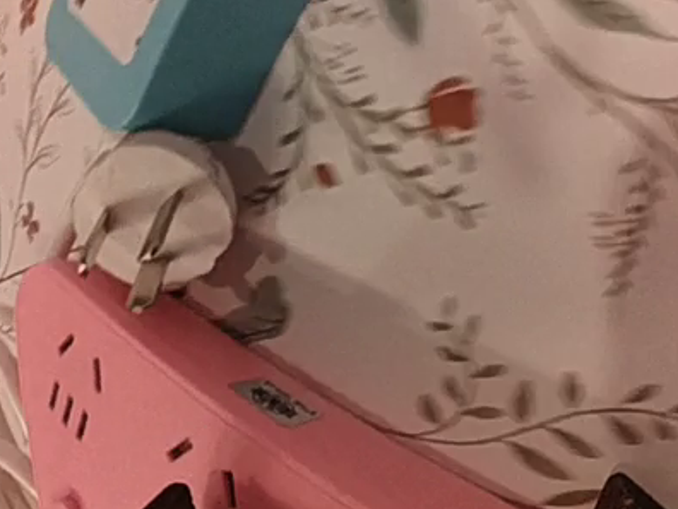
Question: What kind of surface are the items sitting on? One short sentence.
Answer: They are on a pale surface printed with leaves, stems and red flowers or berries.

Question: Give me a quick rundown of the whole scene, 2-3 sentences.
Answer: A pink block with socket slots fills the lower left, with a white three-pronged plug just above it. A teal object with a pale panel is partly in view at the top left. Everything rests on a light botanical print, and dark tips poke in at the bottom edge.

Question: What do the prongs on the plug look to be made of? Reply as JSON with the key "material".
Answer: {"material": "metal"}

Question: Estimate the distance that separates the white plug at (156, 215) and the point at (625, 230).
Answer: 8.9 centimeters

